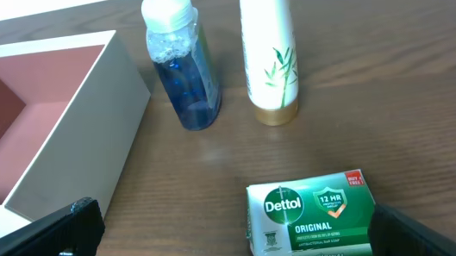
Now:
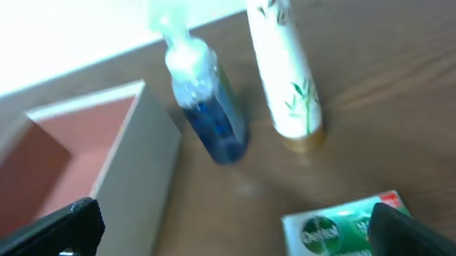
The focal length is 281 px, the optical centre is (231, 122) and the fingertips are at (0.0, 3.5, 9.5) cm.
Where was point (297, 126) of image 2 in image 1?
[273, 96]
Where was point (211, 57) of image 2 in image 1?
[192, 12]
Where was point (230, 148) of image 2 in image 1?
[200, 114]
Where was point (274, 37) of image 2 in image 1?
out of view
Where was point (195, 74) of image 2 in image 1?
[173, 27]
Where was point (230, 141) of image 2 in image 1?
[201, 106]
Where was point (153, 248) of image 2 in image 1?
[108, 208]
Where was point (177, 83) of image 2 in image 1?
[151, 34]
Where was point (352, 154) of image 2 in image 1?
[321, 132]
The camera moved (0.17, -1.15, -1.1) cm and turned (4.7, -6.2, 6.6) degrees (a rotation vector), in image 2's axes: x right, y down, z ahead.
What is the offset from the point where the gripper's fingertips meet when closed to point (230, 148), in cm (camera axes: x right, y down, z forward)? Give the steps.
Same point in image 1: (200, 114)
Lens distortion: small
With the camera's turn undone = (200, 114) rotated by (-4.7, 6.2, -6.6) degrees = (231, 139)
Shift in y = 139 - 148 = -9 px, too small to triangulate
Depth by eye ≈ 29.6 cm
Right of the camera = (x - centre x) · depth / focal length = (230 - 231) · 29.6 / 281 = -0.1 cm
Down from the camera = (y - centre y) · depth / focal length = (148 - 122) · 29.6 / 281 = 2.7 cm
Offset = (right, down, depth) - fingertips = (-0.1, 2.7, 29.6) - (0.0, 3.5, 9.5) = (-0.1, -0.8, 20.1) cm
Is that point where the fingertips would close? no
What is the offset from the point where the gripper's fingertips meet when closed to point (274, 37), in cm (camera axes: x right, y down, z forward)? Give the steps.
Same point in image 1: out of view, so can't triangulate
Depth by eye ≈ 20.4 cm
Right of the camera = (x - centre x) · depth / focal length = (274 - 231) · 20.4 / 281 = 3.1 cm
Down from the camera = (y - centre y) · depth / focal length = (37 - 122) · 20.4 / 281 = -6.2 cm
Offset = (right, down, depth) - fingertips = (3.1, -6.2, 20.4) - (0.0, 3.5, 9.5) = (3.1, -9.7, 10.9) cm
Is that point where the fingertips would close? no
